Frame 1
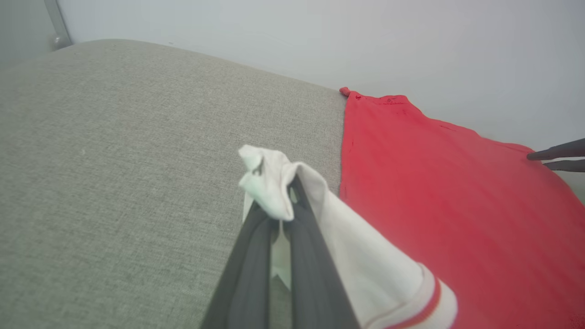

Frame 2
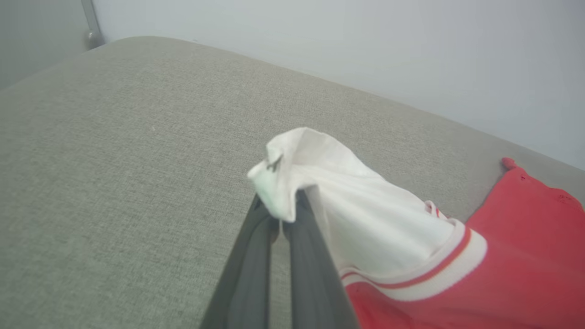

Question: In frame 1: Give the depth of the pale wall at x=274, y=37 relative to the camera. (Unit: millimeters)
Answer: 482 millimeters from the camera.

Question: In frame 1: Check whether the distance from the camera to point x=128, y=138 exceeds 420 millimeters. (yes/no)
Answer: No.

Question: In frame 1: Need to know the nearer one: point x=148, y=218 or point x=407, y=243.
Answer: Point x=148, y=218 is nearer.

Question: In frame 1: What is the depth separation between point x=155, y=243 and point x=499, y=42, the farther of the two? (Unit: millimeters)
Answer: It's 302 millimeters deeper.

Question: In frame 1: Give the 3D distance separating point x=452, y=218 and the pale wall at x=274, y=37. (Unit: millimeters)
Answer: About 465 millimeters apart.

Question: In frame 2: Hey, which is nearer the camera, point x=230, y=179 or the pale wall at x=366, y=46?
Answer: It looks like point x=230, y=179 is nearer.

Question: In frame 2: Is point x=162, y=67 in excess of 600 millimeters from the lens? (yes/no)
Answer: No.

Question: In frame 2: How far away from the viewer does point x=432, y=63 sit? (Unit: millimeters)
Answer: Somewhere near 516 millimeters.

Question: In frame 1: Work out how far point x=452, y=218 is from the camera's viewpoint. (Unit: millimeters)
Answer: Looks like 197 millimeters.

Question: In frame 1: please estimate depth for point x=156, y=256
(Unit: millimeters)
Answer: Estimated at 128 millimeters.

